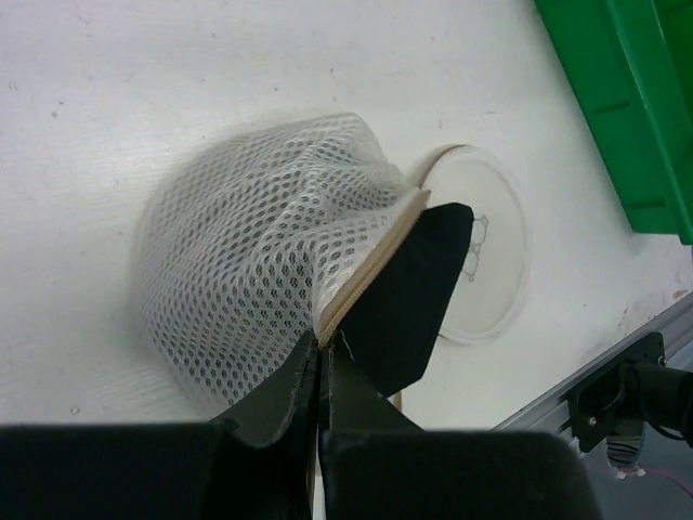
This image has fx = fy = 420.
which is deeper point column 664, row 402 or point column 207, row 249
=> point column 664, row 402
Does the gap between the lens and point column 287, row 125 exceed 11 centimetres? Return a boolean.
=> true
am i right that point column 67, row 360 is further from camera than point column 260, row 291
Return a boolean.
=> true
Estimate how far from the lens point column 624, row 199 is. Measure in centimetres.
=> 47.8
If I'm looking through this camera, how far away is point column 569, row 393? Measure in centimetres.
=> 42.9
